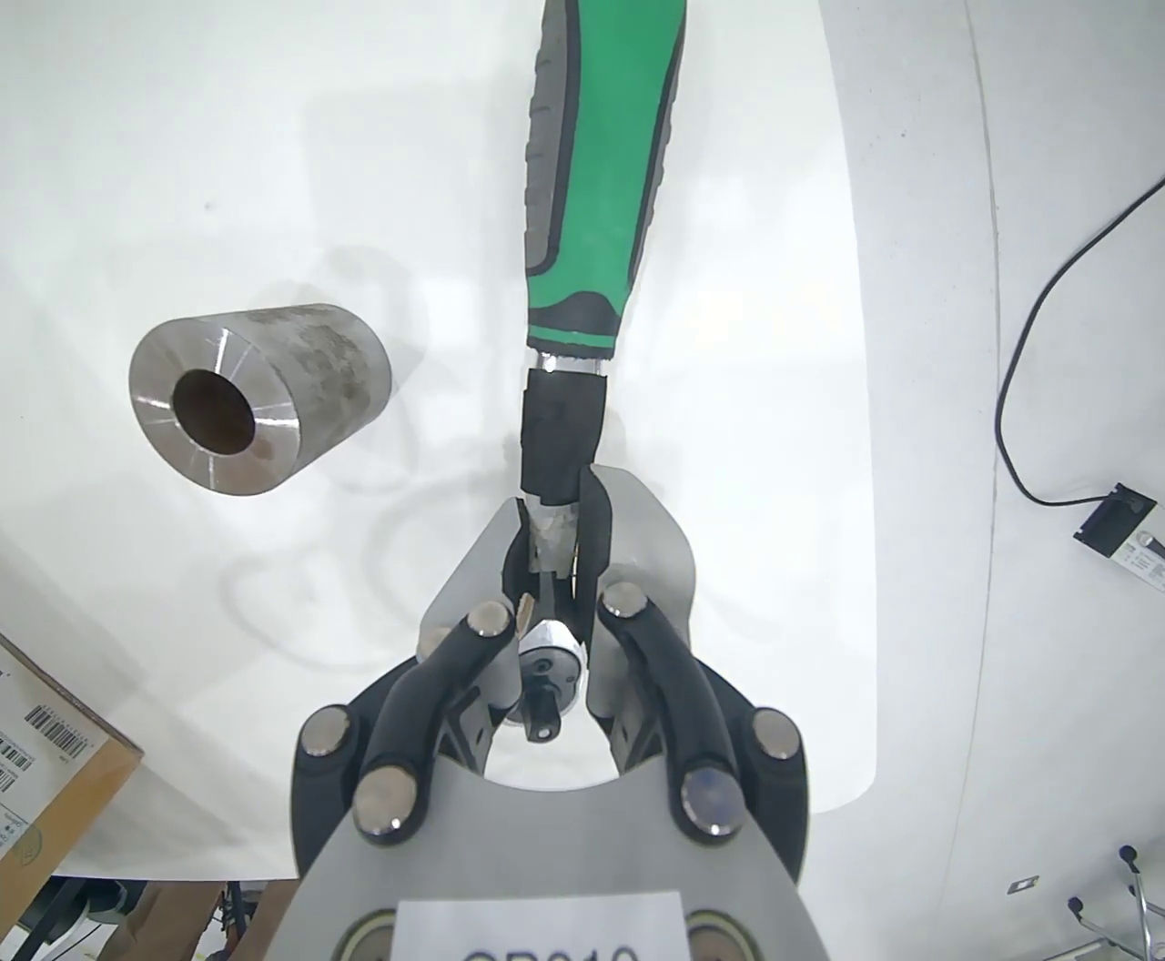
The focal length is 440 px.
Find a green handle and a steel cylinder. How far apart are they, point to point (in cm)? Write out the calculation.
Green handle: at (600, 182), depth ≈ 8.4 cm
Steel cylinder: at (258, 397), depth ≈ 8.7 cm
Offset in the image plane ≈ 8.2 cm
Depth offset = 8.7 - 8.4 = 0.3 cm
Straight-line distance = √(offset in the image plane² + depth offset²) = √(8.2² + 0.3²) = 8.2 cm
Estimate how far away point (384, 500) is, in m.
0.156
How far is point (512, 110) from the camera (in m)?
0.103
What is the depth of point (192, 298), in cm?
12.6
